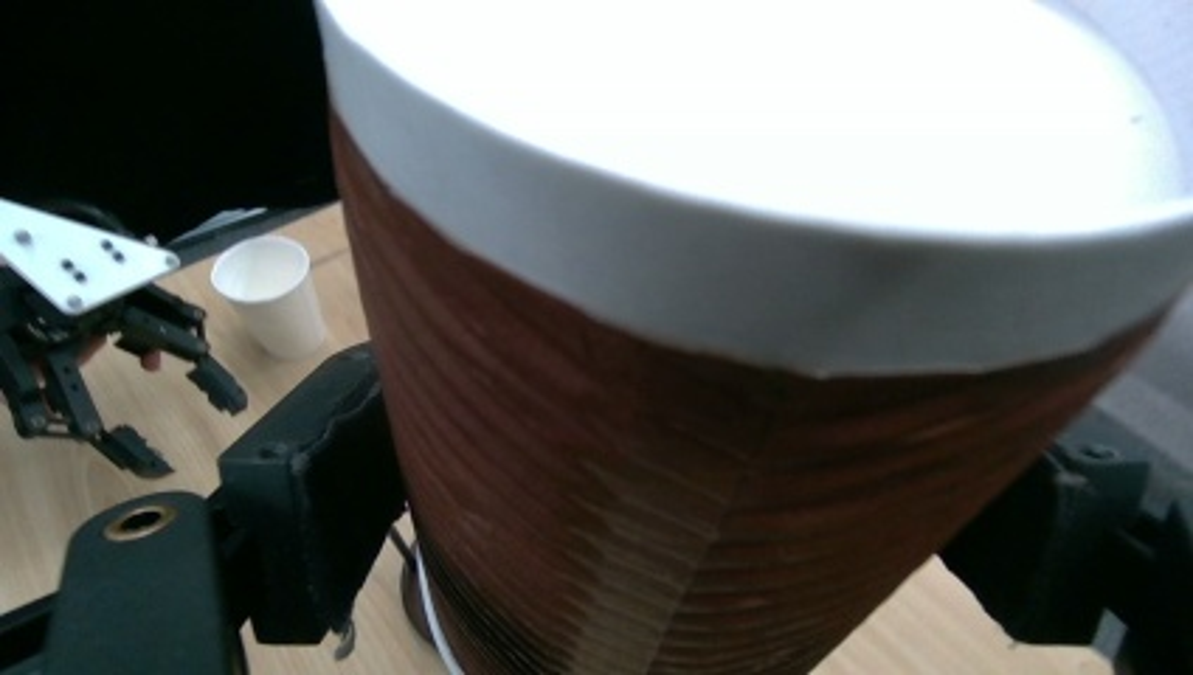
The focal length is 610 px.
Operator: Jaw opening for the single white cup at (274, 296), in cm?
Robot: 6.9 centimeters
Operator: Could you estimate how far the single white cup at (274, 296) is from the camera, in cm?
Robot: 47.4 centimeters
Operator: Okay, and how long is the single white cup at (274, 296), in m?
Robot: 0.103 meters
